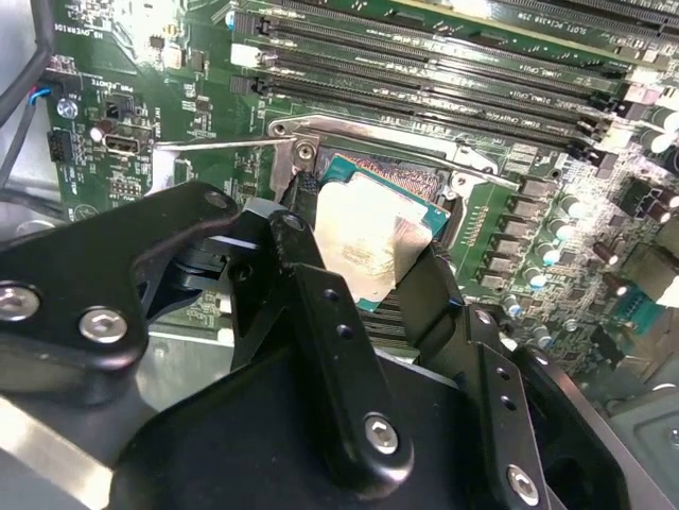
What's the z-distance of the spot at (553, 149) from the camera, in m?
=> 0.183 meters
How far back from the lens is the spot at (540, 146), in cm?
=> 18.2 centimeters
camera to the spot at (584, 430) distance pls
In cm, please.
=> 9.1 centimeters
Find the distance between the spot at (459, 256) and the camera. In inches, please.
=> 8.4 inches
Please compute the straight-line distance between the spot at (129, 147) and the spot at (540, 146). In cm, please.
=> 17.4 centimeters
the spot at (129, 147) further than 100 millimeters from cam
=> yes
